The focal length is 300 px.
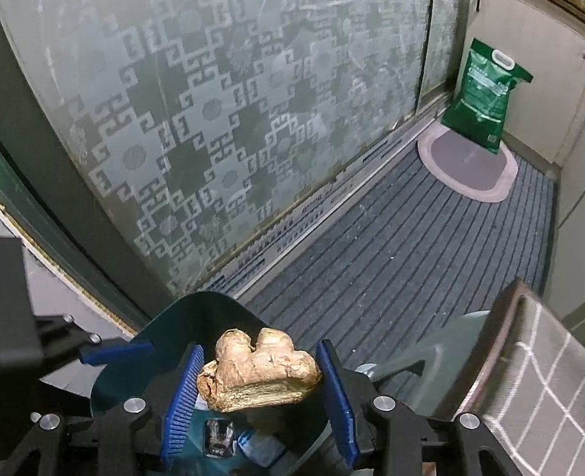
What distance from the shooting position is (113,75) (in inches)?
8.39

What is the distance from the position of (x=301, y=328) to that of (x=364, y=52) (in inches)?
22.59

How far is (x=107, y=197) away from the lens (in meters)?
0.280

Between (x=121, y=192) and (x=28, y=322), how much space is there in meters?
0.261

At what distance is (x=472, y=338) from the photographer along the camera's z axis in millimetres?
164

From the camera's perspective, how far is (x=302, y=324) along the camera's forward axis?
600mm

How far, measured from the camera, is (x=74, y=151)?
22.2cm

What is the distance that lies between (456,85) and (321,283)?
3.611 ft

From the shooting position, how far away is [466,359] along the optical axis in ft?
0.455

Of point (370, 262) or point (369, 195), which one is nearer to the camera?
point (370, 262)

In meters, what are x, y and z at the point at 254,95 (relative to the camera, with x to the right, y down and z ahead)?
(-0.046, -0.194, 0.369)

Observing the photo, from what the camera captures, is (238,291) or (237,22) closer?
(237,22)

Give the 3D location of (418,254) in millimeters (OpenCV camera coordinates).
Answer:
(316, 36, 701)

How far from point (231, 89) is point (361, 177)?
504mm

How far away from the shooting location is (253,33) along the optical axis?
304mm

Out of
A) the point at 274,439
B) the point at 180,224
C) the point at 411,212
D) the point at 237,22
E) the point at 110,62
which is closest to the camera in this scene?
the point at 110,62

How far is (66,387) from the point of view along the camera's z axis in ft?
0.951

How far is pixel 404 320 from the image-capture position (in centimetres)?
59.9

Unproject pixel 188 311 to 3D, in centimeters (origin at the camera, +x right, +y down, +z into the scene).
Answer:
(-12.8, 9.0, 34.5)

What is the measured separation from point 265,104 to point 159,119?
0.164 metres

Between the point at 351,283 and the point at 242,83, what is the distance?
475mm

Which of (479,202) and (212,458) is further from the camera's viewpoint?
(479,202)

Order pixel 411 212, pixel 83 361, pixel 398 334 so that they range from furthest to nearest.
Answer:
pixel 411 212
pixel 398 334
pixel 83 361
